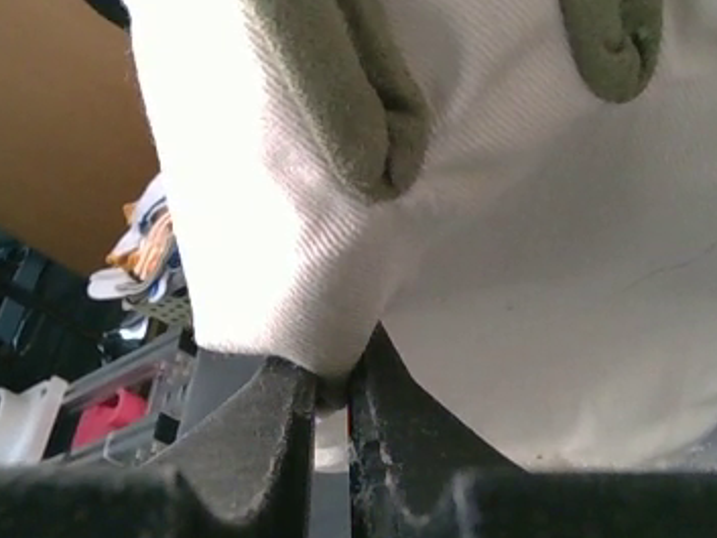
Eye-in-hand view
Farther one, pixel column 675, row 110 or pixel column 135, row 396?
(A) pixel column 675, row 110
(B) pixel column 135, row 396
=> (B)
farther from camera: pixel column 252, row 1 or pixel column 39, row 5?
(A) pixel column 252, row 1
(B) pixel column 39, row 5
=> (B)
I want to know how far pixel column 55, row 449 is from pixel column 669, row 506.
(A) 1103 mm
(B) 1672 mm
(C) 727 mm
=> (A)
Find the real distance, not the image one, between pixel column 252, row 1 and pixel column 675, row 110.
(A) 59 mm
(B) 29 mm
(C) 7 mm
(D) 14 mm
=> (A)
How far away from the viewer does pixel column 669, row 506 sit?
(A) 34 mm
(B) 18 mm
=> (A)
Could you figure out which of pixel column 55, row 449 and pixel column 84, row 90 is farther away?
(A) pixel column 55, row 449
(B) pixel column 84, row 90
=> (B)
